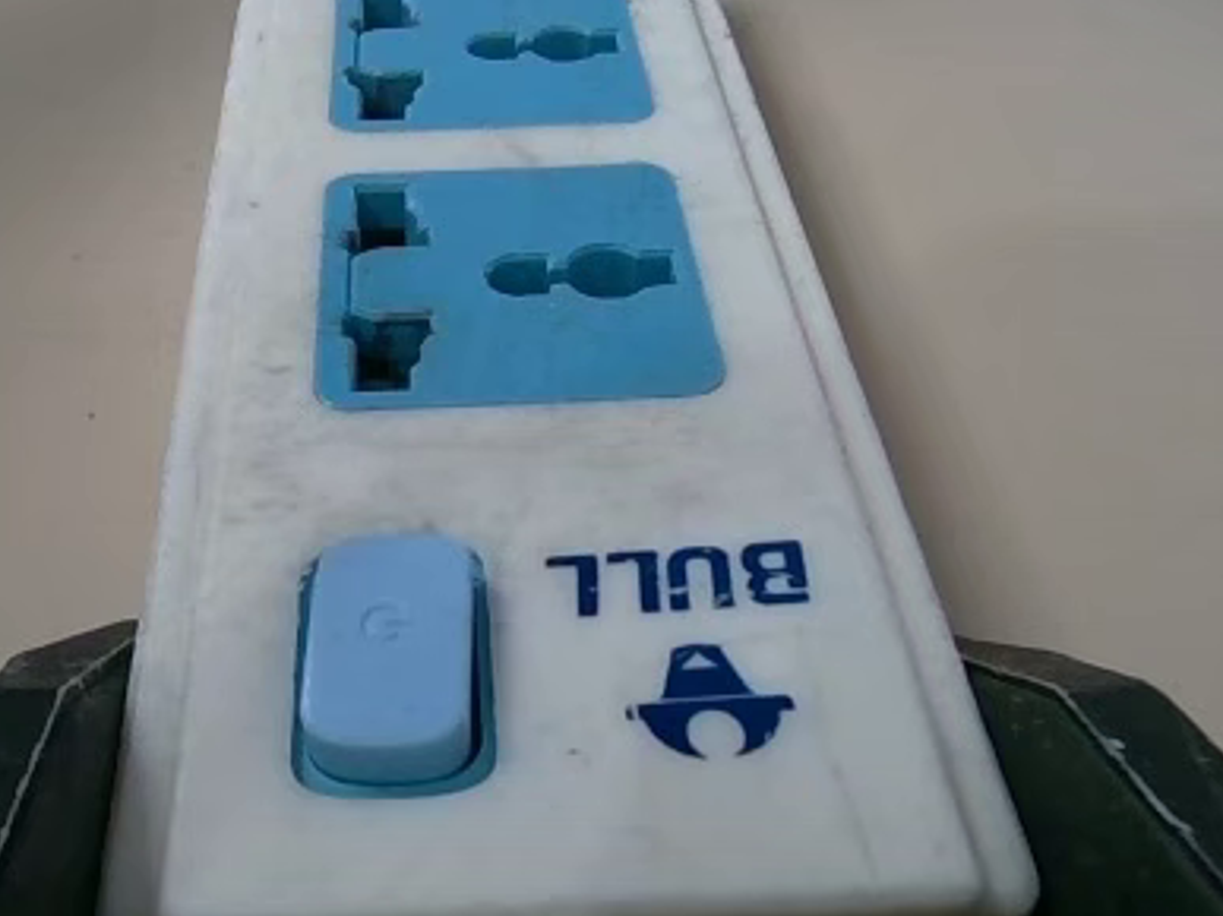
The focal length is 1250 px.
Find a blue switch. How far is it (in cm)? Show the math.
Position in the image: (396, 601)
Edges: (302, 659), (476, 663)
Apparent size = sqrt((476 - 302)**2 + (663 - 659)**2) = 174 px
Real size ~ 1.1 cm
Distance = focal length * real size / apparent size = 1250 * 1.1 / 174 = 7.9 cm
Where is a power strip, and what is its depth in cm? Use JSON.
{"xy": [557, 769], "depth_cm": 7.5}
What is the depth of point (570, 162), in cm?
11.7
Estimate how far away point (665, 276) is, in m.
0.108
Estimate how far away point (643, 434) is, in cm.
9.2
